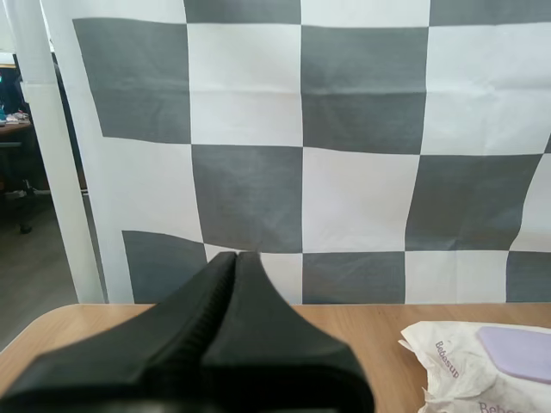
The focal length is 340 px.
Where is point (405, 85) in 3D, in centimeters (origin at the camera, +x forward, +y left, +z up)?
(41.4, -15.4, 14.9)

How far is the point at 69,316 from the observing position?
47.5 centimetres

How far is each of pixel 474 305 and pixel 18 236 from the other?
2644 mm

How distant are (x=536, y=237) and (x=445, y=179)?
0.171 metres

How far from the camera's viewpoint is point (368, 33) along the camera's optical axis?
40.4 centimetres

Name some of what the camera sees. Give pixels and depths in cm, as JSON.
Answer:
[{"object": "pack", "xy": [469, 362], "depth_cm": 31.5}]

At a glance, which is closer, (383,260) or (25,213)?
(383,260)

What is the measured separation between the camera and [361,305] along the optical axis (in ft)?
1.653

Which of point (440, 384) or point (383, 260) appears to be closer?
point (440, 384)

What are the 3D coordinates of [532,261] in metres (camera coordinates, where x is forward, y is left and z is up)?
(0.494, -0.374, -0.084)

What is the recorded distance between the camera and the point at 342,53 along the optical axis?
1.343 feet

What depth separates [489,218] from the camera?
47.2 cm

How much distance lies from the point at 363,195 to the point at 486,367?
245 millimetres

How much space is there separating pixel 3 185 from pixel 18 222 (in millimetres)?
291

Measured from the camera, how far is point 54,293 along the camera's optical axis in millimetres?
1601

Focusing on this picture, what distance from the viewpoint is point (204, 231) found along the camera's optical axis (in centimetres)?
50.1

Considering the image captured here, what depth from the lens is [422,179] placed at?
452 mm

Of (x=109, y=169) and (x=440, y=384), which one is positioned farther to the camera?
(x=109, y=169)
